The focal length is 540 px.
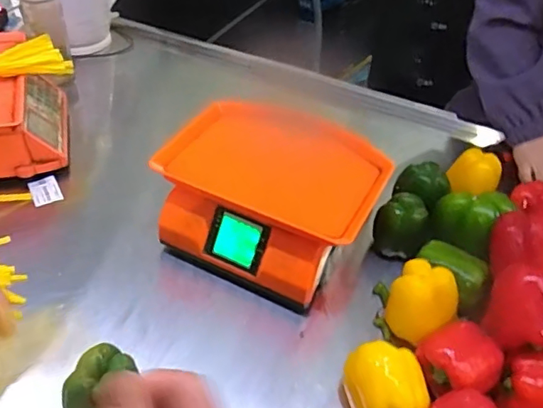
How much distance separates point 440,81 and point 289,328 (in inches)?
65.69

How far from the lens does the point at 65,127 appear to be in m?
0.935

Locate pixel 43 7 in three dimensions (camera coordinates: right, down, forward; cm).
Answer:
(-41.9, -36.1, 98.7)

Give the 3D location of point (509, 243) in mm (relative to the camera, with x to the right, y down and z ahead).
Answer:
(285, 48, 661)

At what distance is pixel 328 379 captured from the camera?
0.649 metres

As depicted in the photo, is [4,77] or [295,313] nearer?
[295,313]

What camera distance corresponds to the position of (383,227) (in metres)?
0.774

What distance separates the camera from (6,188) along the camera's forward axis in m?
0.831

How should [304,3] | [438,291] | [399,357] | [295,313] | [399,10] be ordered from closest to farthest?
[399,357] < [438,291] < [295,313] < [304,3] < [399,10]

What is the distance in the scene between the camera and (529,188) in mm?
796

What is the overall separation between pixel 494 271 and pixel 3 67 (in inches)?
30.26

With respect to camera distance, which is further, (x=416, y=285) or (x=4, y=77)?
(x=4, y=77)

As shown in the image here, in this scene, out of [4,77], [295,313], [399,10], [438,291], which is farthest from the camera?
[399,10]

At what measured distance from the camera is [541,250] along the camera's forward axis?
0.643 m

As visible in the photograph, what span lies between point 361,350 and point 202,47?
0.868 metres

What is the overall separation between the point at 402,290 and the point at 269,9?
1552 mm

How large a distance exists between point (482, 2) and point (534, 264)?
0.483m

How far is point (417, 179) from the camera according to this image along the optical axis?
812 millimetres

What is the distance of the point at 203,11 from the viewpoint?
1.822 meters

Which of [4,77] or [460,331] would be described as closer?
[460,331]

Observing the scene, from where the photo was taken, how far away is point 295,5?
1989 millimetres

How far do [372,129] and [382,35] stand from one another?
136.2 cm

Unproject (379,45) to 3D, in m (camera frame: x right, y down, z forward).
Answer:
(0.462, -0.681, 2.389)
